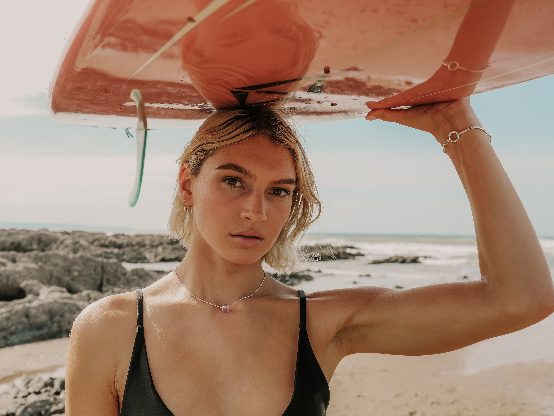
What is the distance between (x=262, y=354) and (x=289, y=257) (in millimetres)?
664

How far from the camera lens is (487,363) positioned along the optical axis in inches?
228

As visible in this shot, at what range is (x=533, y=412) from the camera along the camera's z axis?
15.0ft

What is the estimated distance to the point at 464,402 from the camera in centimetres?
482

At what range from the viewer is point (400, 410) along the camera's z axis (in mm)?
4703

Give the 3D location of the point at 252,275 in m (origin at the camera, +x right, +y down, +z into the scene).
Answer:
(-0.11, 0.31, 1.91)

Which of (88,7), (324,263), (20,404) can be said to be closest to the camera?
(88,7)

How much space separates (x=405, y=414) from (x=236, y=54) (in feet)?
15.1

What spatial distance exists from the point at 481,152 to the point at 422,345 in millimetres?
730

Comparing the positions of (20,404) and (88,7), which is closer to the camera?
(88,7)

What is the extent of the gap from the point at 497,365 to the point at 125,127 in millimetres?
5819

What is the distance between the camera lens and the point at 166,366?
5.09 ft

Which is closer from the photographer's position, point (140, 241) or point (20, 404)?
point (20, 404)

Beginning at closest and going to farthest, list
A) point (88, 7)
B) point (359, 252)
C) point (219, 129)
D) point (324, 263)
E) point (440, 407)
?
point (88, 7) → point (219, 129) → point (440, 407) → point (324, 263) → point (359, 252)

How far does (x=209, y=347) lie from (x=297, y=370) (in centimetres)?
36

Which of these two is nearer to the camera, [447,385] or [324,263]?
[447,385]

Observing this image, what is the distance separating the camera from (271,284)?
77.2 inches

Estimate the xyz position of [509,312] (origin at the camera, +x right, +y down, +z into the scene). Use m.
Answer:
(0.75, 0.33, 1.35)

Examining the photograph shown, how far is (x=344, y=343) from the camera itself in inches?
69.7

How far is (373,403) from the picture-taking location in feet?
15.8

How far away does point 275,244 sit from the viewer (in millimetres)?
2157

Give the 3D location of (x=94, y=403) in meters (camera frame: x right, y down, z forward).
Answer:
(-0.66, 0.71, 1.48)

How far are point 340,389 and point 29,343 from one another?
4.00m
